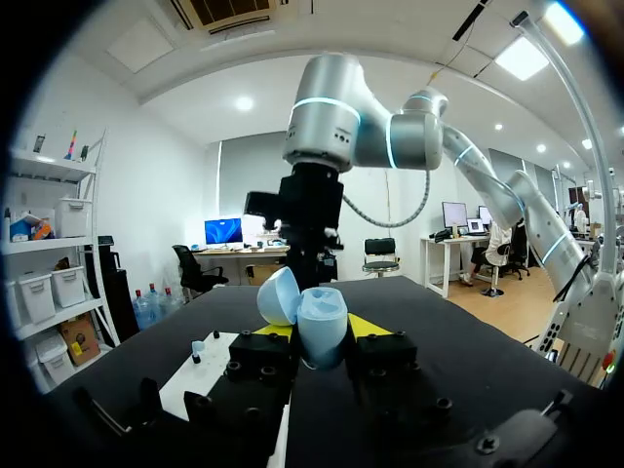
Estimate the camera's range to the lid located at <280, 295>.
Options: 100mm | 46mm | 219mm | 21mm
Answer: 100mm
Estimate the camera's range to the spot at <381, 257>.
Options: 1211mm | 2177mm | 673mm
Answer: 2177mm
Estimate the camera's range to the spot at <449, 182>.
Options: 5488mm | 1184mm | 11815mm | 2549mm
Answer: 2549mm
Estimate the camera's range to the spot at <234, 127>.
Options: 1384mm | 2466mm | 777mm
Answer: 2466mm
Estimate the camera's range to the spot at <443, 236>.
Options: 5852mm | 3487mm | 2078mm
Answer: 2078mm
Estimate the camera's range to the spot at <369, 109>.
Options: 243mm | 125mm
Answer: 243mm
